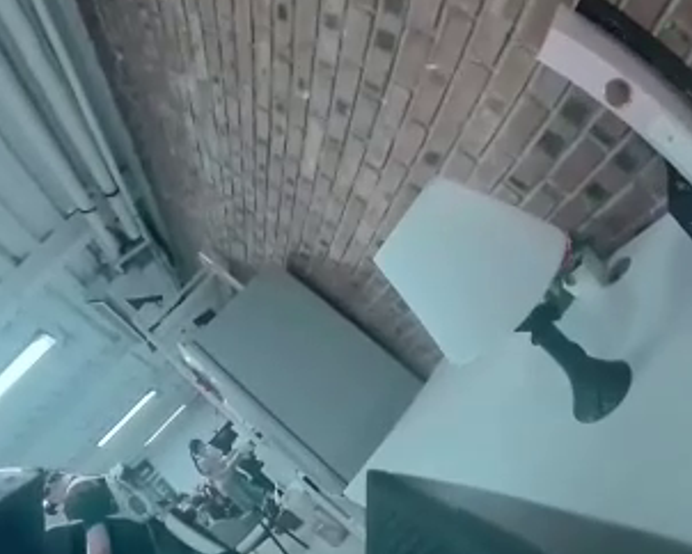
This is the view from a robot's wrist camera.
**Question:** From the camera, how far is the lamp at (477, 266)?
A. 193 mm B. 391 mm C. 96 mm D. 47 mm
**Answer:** B

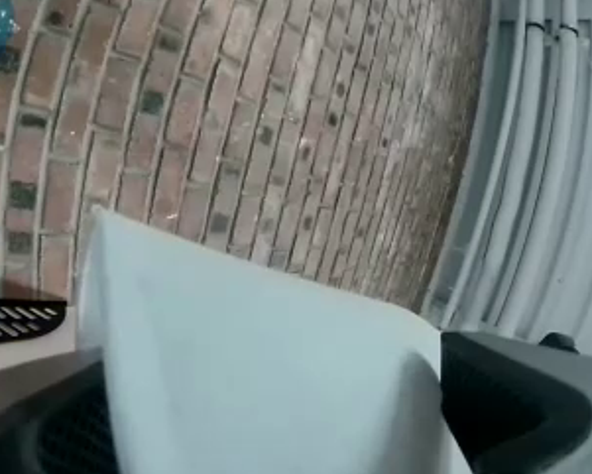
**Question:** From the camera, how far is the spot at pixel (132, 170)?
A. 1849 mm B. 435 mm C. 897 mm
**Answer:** B

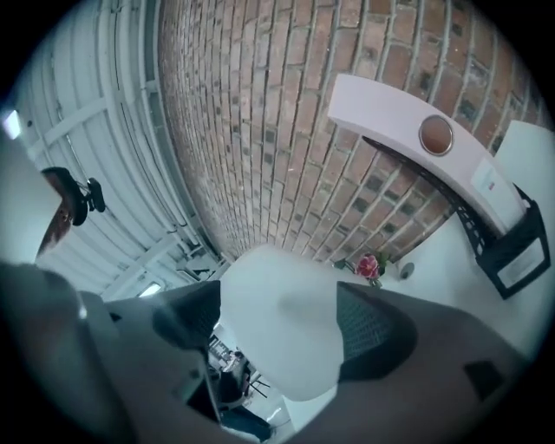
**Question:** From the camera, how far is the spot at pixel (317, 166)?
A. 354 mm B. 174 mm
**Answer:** A

